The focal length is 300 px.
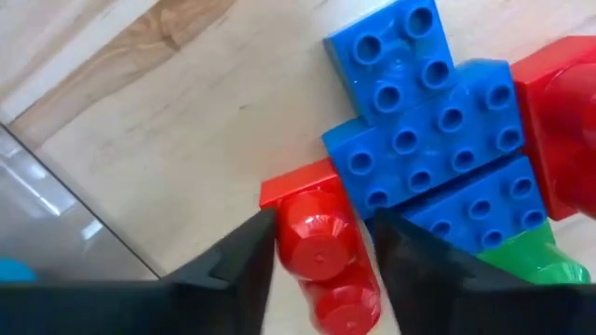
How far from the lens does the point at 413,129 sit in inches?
3.59

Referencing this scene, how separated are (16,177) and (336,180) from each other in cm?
12.6

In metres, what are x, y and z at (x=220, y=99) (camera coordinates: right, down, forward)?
(-0.029, -0.026, 0.111)

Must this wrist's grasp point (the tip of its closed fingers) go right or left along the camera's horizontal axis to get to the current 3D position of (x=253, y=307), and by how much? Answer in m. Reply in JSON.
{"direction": "left", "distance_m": 0.021}

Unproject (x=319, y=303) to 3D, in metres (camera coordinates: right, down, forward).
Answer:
(0.007, 0.044, 0.099)

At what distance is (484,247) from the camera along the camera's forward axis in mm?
105

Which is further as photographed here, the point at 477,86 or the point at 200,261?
the point at 477,86

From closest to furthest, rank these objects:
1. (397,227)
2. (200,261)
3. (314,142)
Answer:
(200,261), (397,227), (314,142)

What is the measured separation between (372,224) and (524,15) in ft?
0.30

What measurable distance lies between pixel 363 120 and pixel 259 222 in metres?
0.05

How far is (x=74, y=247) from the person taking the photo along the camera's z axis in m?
0.13

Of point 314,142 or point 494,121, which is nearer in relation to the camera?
point 494,121

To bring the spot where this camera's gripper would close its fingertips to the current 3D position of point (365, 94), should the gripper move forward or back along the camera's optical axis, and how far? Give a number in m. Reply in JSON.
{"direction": "back", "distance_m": 0.019}

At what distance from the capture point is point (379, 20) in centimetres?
8.5

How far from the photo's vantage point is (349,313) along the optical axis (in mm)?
98

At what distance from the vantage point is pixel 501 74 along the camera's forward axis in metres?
0.09

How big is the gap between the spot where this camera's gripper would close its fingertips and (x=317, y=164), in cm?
2.3

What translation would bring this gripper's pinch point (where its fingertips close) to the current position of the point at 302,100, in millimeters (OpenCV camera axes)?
(-9, -45, 3)

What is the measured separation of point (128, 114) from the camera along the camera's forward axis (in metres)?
0.11

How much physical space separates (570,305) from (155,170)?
0.412 ft

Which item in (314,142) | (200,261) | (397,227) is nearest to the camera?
(200,261)

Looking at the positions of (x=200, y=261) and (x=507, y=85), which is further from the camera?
(x=507, y=85)

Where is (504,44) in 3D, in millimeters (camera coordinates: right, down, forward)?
(74, -45, 108)

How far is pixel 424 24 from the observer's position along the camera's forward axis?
0.281 feet

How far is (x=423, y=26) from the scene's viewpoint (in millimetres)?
86

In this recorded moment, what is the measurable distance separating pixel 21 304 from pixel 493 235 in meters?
0.12

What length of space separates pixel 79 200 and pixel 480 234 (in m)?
0.16
